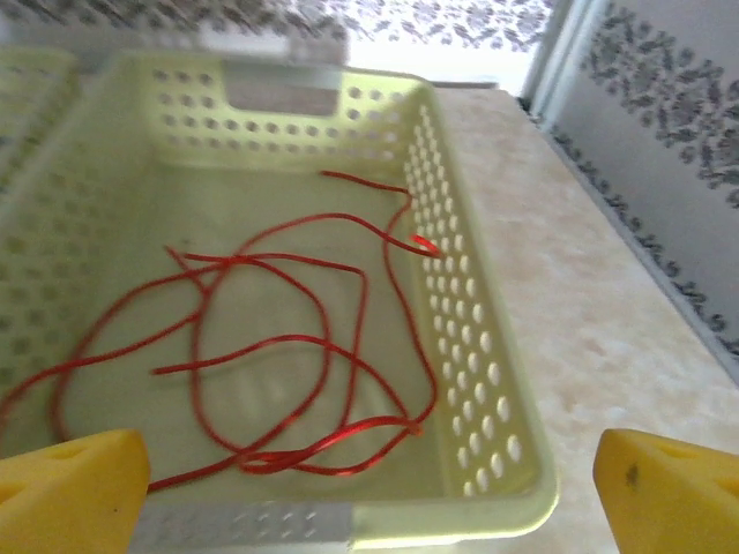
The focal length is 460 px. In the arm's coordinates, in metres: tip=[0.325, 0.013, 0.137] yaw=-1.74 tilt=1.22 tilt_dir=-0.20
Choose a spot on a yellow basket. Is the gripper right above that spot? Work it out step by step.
Yellow basket: at (155, 164)
Going straight down, the gripper lands at: (357, 518)
Gap right in the picture ≈ -0.150 m
Gap up in the picture ≈ 0.258 m
Picture right, in the arm's axes = (cos(yaw), sin(yaw)) = (cos(-1.74), sin(-1.74)) = (-0.168, -0.986)
Picture up, in the arm's axes = (-sin(yaw), cos(yaw)) = (0.986, -0.168)
Move = gap right × picture right + gap up × picture up = -0.150 × (-0.168, -0.986) + 0.258 × (0.986, -0.168) = (0.280, 0.105) m
Target = tip + move = (0.325, 0.013) + (0.280, 0.105) = (0.605, 0.118) m
Length of the move = √(0.280² + 0.105²) = 0.299 m
Lined up (within 0.02 m)? 0.299 ≥ 0.02, so no
